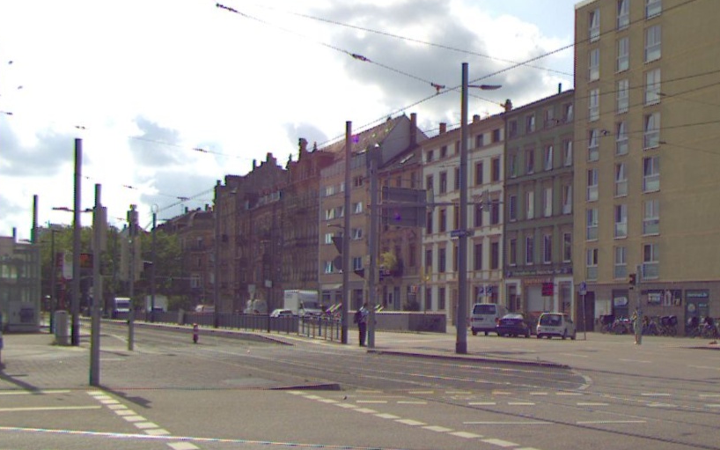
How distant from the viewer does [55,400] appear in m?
13.3

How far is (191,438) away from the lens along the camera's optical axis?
9.69 meters

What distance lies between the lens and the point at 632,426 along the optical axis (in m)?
10.9

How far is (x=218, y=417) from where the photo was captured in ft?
38.8

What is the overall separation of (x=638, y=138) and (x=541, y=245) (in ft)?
41.4

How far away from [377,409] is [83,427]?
413cm

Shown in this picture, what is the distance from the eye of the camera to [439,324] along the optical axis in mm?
61285

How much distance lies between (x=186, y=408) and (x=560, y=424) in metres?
5.37

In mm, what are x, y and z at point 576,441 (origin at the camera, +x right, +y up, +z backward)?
(2484, -2369, -9581)

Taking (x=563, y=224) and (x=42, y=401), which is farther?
(x=563, y=224)

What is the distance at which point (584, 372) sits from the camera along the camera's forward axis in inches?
789

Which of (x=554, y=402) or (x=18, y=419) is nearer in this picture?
(x=18, y=419)

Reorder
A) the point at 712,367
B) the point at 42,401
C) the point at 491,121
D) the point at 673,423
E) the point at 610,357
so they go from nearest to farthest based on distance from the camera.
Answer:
the point at 673,423
the point at 42,401
the point at 712,367
the point at 610,357
the point at 491,121

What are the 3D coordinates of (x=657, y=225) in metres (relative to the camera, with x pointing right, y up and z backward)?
(19.40, 0.00, -54.90)

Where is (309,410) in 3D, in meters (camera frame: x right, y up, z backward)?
(-0.71, -2.57, -12.45)

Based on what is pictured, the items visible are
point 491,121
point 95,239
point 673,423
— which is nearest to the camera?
point 673,423

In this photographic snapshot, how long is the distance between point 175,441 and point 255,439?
0.85m

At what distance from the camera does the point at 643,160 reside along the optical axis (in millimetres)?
56178

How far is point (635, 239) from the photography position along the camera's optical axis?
56382 mm

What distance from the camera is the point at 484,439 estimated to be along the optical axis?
9.74 meters

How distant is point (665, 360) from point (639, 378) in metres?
6.32

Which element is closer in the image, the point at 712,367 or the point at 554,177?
the point at 712,367

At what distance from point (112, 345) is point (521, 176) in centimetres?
4498
